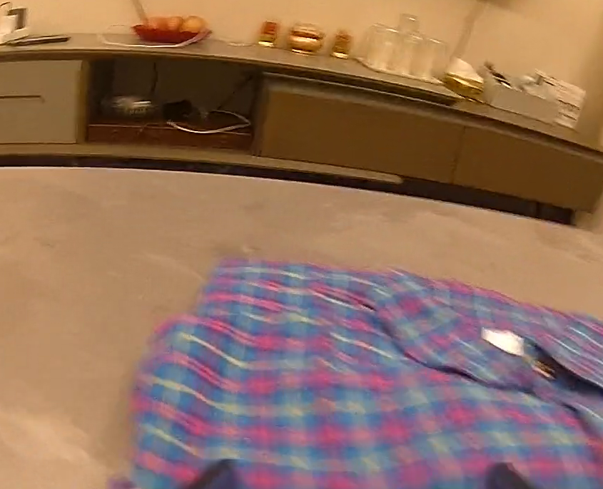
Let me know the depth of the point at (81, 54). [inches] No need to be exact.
50
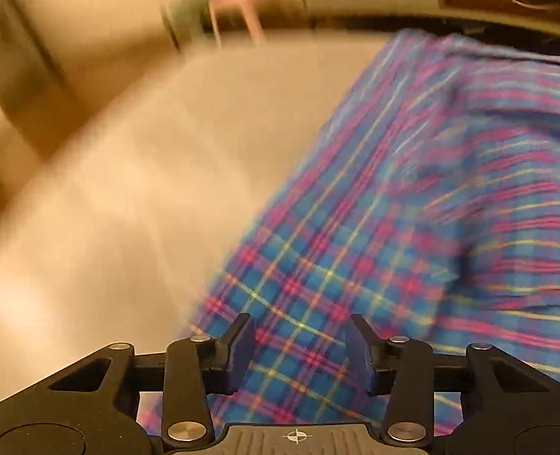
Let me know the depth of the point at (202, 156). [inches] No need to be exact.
14
